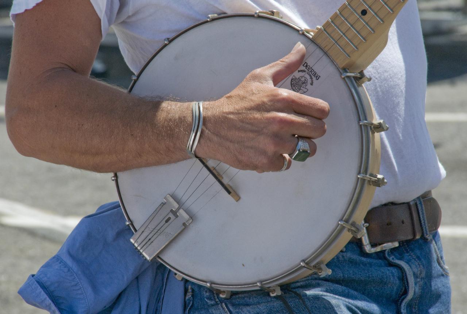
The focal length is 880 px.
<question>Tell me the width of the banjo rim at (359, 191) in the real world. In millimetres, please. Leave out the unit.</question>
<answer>284</answer>
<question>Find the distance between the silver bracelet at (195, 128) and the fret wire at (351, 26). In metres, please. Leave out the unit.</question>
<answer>0.202</answer>
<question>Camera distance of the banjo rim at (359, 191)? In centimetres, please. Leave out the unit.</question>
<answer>95.6</answer>
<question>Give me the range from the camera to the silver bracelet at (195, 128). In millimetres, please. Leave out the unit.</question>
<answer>963</answer>
